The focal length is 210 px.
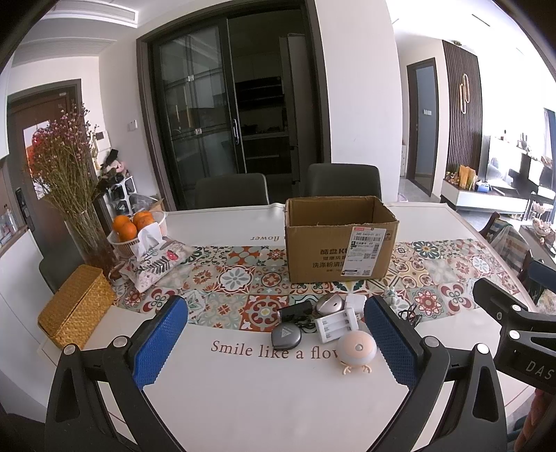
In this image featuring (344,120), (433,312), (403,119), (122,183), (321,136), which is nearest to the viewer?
(433,312)

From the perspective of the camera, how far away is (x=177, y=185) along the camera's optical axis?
192.5cm

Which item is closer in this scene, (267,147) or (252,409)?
(252,409)

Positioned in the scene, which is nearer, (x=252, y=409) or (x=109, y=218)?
(x=252, y=409)

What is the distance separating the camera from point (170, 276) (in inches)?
21.96

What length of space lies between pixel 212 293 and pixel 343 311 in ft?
1.00

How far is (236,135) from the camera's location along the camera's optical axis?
161.9 centimetres

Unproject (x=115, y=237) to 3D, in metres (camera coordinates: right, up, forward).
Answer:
(-0.629, -0.004, 0.669)

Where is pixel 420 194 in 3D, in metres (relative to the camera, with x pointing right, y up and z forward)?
(2.263, 0.659, 2.727)

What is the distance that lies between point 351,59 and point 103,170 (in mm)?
2412

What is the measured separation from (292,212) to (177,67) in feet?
6.02

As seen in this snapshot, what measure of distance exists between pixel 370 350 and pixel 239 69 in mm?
3489

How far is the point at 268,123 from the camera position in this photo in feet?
10.08

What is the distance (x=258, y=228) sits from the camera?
739 mm

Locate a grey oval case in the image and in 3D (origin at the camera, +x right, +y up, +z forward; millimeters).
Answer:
[285, 336], at (17, -176, 348)

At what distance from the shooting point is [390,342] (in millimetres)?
77

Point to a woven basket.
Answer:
(74,306)

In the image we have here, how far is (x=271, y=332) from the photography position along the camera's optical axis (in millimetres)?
388

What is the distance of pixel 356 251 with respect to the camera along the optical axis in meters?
0.43
